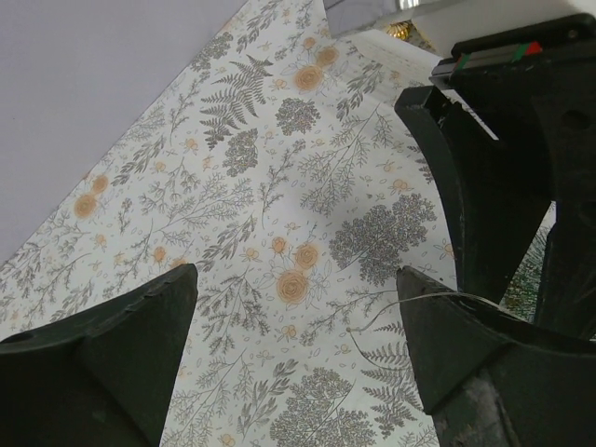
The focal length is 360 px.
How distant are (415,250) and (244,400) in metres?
0.267

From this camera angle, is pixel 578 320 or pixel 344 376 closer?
pixel 578 320

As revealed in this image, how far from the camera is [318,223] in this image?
1.486ft

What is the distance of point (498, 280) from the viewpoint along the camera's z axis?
0.579 ft

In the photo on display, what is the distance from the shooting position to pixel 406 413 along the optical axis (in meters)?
0.379

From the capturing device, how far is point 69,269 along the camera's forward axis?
0.534m

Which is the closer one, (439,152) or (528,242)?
(439,152)

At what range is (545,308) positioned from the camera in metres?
0.135

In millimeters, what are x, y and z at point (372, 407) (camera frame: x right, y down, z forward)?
(79, 194, 389)

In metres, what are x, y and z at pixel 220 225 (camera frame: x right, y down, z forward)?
(-0.106, -0.002, 0.487)

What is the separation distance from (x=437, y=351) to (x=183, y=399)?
42.2 centimetres

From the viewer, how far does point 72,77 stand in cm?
45.8

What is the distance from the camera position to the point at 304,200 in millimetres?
465

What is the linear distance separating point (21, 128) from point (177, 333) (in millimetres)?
479

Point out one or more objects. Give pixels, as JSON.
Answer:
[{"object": "thin wire", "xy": [440, 294]}]

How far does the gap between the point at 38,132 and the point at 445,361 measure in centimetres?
55.7

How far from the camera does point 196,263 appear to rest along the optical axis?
482 mm

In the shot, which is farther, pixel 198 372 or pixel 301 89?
pixel 301 89
